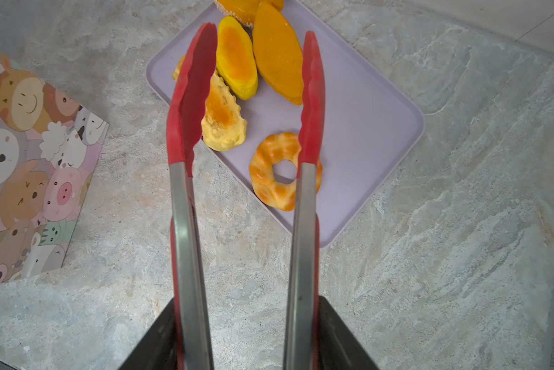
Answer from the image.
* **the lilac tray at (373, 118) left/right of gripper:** Right
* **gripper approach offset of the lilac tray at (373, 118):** 0.304 m
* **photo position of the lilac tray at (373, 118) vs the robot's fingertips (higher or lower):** Higher
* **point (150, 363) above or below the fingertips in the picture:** Below
